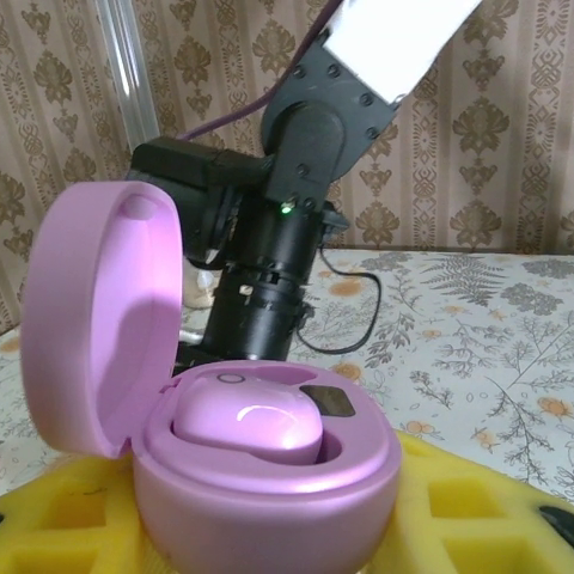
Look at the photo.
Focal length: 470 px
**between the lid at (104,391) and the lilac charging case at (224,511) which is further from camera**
the lid

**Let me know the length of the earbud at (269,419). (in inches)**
~0.8 in

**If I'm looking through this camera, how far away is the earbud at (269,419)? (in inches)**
~2.4 in

